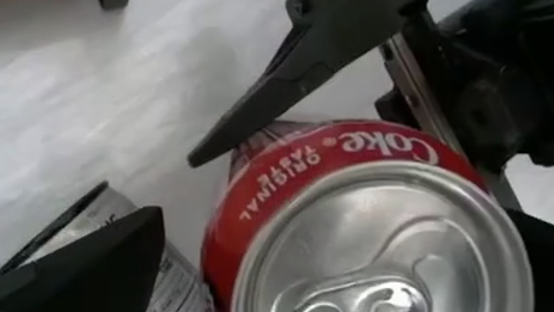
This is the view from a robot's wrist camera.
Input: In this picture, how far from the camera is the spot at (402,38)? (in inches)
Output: around 6.0 inches
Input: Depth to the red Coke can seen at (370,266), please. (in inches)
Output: around 3.2 inches
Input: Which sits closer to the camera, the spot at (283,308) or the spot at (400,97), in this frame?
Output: the spot at (283,308)
